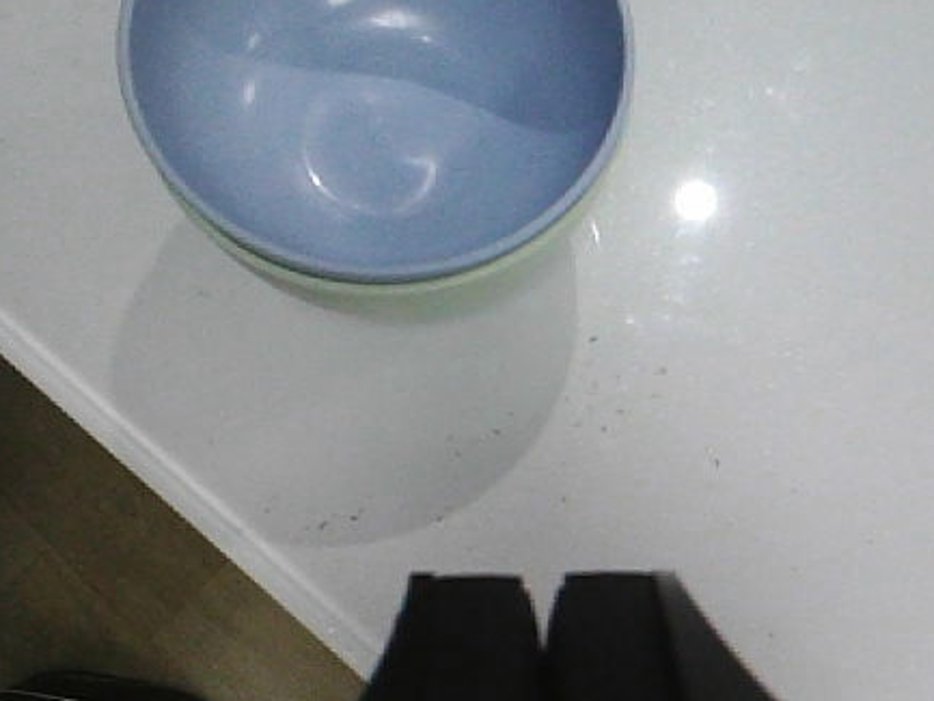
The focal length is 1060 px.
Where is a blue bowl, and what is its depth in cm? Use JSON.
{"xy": [374, 67], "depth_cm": 34.2}
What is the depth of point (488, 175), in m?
0.333
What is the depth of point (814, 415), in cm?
32.3
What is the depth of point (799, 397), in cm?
32.6
